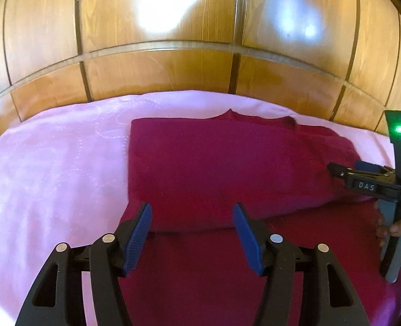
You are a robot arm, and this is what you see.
For the maroon garment seen at (220,167) and the glossy wooden panelled headboard seen at (166,63), which is farther from the camera? Farther: the glossy wooden panelled headboard
Taking 30 cm as the threshold, is the spot at pixel (93,162) beyond it from the camera? no
Check the photo: how much farther is the spot at pixel (77,88) than the pink bedspread seen at (50,172)? Close to 16.2 cm.
Not the pixel distance, the real one: how far is the maroon garment seen at (220,167) from the pink bedspread seen at (50,172)? 25.7 cm or so.
Check: the spot at pixel (206,254) nearer than 20 cm to camera? yes
How far does the camera sit from the spot at pixel (259,113)? Looks like 36.0 cm.
How far off is the spot at pixel (161,203) from whoever took this picture? The depth is 15.8 cm.
The spot at pixel (103,136) is how far from the camera? About 25.3 cm.
